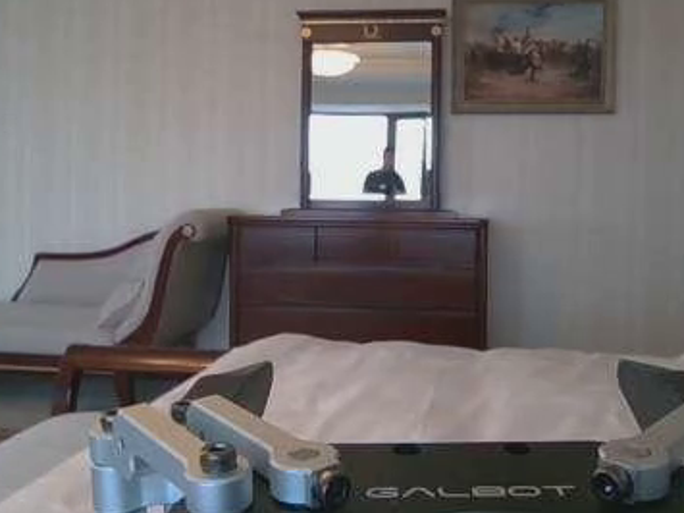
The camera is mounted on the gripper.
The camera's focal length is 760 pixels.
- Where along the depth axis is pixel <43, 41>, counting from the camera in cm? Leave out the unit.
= 395
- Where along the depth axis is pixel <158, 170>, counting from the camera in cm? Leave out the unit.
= 390
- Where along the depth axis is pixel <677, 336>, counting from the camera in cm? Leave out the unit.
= 353
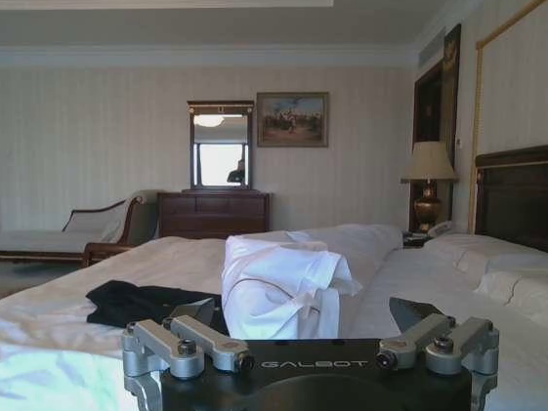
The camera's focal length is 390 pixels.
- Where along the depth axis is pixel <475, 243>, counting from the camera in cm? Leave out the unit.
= 202
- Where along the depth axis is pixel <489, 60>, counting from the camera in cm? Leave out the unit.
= 251
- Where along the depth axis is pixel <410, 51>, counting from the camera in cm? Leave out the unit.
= 413
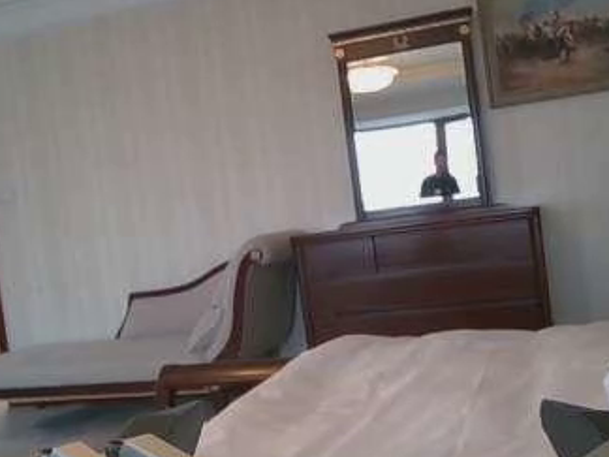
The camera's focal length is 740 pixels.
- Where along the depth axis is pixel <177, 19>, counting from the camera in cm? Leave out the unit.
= 411
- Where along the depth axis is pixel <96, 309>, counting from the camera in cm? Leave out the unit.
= 435
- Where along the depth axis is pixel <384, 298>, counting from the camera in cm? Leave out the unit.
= 339
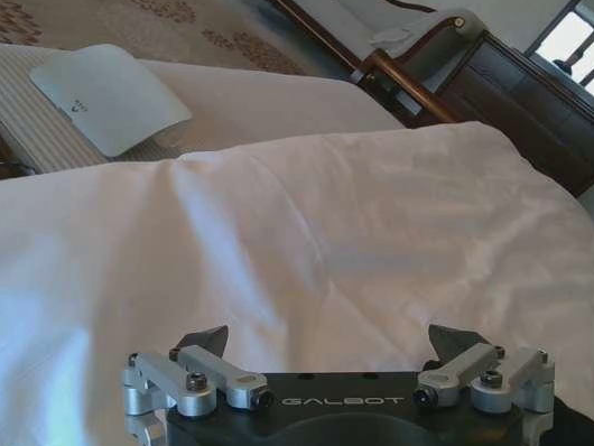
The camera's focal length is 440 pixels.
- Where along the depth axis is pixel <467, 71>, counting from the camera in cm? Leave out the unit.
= 289
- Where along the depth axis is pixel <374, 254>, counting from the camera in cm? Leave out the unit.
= 45
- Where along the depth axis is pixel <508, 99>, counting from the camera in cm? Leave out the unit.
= 279
